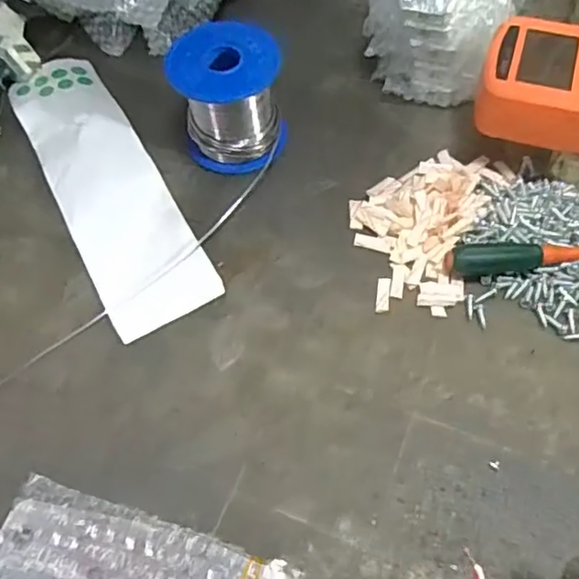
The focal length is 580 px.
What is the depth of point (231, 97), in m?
0.317
